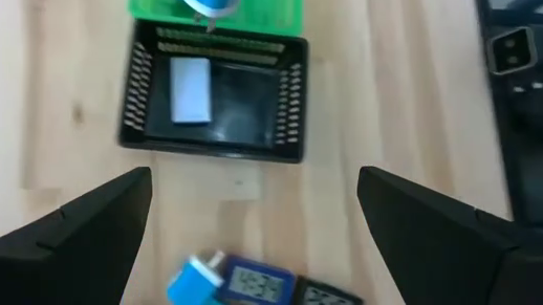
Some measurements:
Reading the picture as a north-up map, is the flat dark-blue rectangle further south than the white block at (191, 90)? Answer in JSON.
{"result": "yes"}
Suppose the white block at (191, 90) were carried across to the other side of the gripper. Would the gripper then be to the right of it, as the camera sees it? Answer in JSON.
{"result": "no"}
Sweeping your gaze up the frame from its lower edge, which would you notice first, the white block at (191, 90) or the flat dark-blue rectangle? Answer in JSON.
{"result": "the flat dark-blue rectangle"}
